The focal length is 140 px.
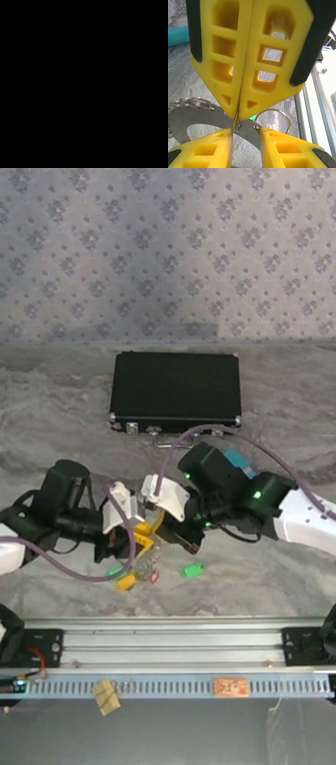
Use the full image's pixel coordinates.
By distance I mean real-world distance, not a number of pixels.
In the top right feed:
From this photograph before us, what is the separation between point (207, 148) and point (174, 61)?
261 mm

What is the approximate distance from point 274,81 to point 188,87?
0.741ft

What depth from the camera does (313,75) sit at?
327 mm

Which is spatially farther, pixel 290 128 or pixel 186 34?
pixel 186 34

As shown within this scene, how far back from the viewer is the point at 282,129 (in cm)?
23.6

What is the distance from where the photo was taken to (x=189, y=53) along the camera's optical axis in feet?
0.967

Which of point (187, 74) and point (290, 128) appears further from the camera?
point (187, 74)

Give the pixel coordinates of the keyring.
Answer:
(183, 119)

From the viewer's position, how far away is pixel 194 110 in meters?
0.105

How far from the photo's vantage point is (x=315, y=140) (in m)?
0.237

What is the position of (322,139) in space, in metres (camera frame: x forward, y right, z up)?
(0.241, 0.120, -0.096)

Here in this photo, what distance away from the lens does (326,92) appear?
30.3cm

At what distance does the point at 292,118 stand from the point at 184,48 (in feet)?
0.894

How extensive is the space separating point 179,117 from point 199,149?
0.204 ft

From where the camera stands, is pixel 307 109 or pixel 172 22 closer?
pixel 307 109

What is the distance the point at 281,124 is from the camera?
24.1 centimetres

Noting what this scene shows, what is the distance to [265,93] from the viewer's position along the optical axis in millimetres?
61

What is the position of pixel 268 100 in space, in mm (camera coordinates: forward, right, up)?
(63, 7, -8)
